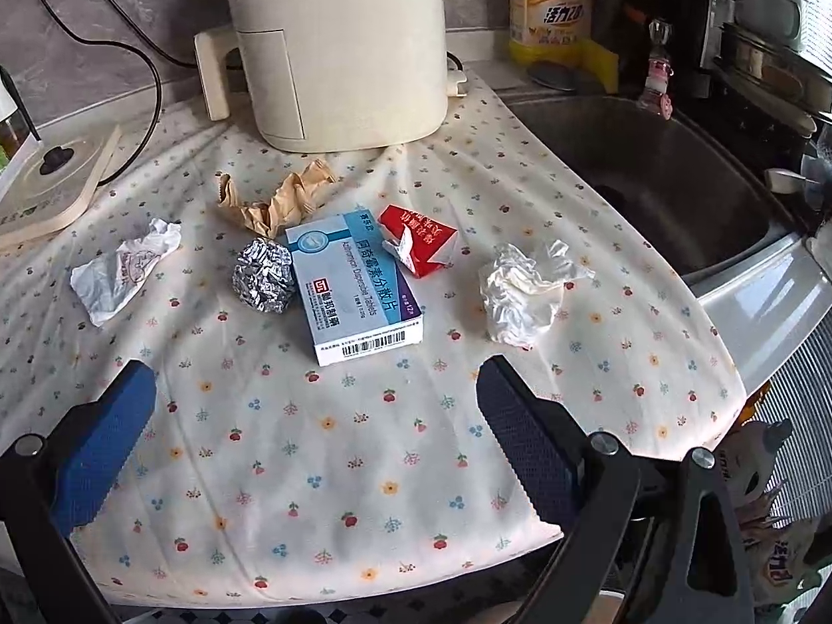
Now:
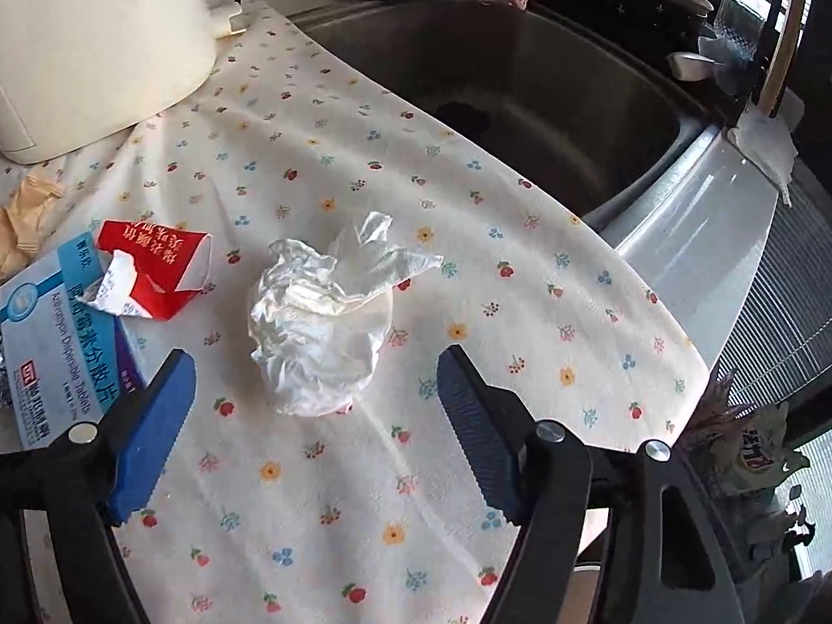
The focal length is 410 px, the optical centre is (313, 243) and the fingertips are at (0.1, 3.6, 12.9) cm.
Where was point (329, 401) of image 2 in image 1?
[524, 337]
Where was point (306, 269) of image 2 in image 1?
[520, 261]
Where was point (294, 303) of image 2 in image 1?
[511, 279]
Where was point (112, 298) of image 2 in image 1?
[403, 251]
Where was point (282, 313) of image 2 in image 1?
[503, 283]
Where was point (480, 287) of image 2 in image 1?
[612, 297]
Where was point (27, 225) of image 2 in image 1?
[307, 194]
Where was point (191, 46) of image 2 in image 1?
[435, 100]
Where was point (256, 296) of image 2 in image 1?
[490, 270]
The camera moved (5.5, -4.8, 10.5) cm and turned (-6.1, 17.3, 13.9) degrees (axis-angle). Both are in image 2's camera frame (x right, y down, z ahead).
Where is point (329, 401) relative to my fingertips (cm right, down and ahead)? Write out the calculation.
Same point in image 1: (524, 337)
Lens distortion: noticeable, but triangulation still works here
With the camera's turn undone = (524, 337) rotated by (6.1, -17.3, -13.9) degrees = (393, 252)
Disparity in y = 252 - 401 = -149 px
Pixels from centre = 252 - 243 = 9 px
Depth = (focal length * move down - pixels from centre * move ahead) / disparity = (410 * (-4.8) - 9 * 10.5) / (-149) = (-1968 - 94.5) / (-149) = -2062.5 / (-149) = 13.8 cm
Right of the camera: about 0.6 cm
Down from the camera: about 5.6 cm
From the fingertips = (right, down, depth) - fingertips = (0.6, 5.6, 13.8) - (0.1, 3.6, 12.9) = (0.5, 2.0, 0.9) cm
Is that point where the fingertips would close? no
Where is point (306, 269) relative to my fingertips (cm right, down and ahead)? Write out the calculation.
Same point in image 1: (520, 261)
Lens distortion: noticeable, but triangulation still works here
With the camera's turn undone = (520, 261) rotated by (6.1, -17.3, -13.9) degrees = (377, 186)
Disparity in y = 186 - 269 = -83 px
Pixels from centre = 186 - 243 = -57 px
Depth = (focal length * move down - pixels from centre * move ahead) / disparity = (410 * (-4.8) - (-57) * 10.5) / (-83) = (-1968 - (-598.5)) / (-83) = -1369.5 / (-83) = 16.5 cm
Right of the camera = (x - centre x) * depth / focal length = (306 - 313) * 16.5 / 410 = -0.3 cm
Down from the camera = (y - centre y) * depth / focal length = (269 - 243) * 16.5 / 410 = 1.0 cm
From the fingertips = (right, down, depth) - fingertips = (-0.3, 1.0, 16.5) - (0.1, 3.6, 12.9) = (-0.4, -2.6, 3.6) cm
Is that point where the fingertips would close? no
